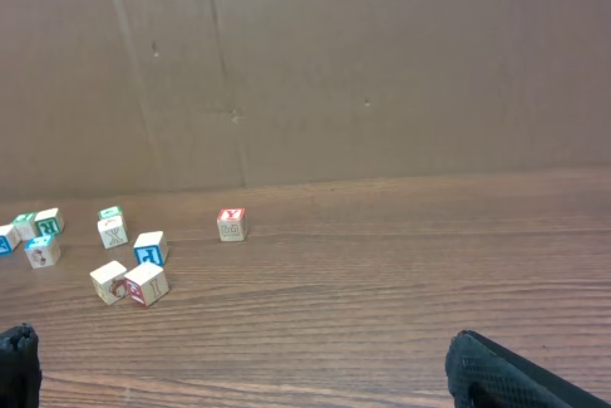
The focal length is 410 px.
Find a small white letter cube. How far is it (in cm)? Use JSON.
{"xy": [108, 276], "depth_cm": 42.5}
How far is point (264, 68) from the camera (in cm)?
57.6
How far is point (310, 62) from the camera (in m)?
0.561
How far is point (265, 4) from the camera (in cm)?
53.9
